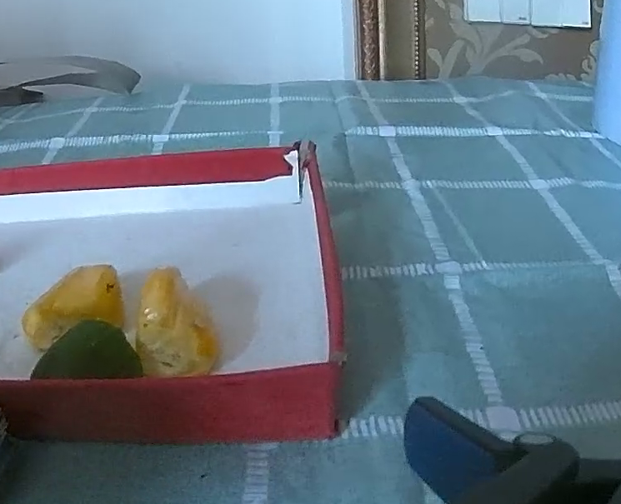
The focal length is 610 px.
From the lens, the point at <249, 62> is about 0.80 m away.
Seen from the camera, the point at <37, 37> lies at a depth of 0.76 m.
The distance from the camera to the point at <536, 43> is 0.72 m.
Of the point at <322, 301> and the point at <554, 412>, the camera is farther from the point at <322, 301>.
Seen from the camera, the point at <207, 455> lies at a depth of 0.21 m.
From the look of it, the point at <231, 308> is 0.28 m from the camera.
The point at <322, 301> and the point at <37, 37> sit about 0.69 m from each other.
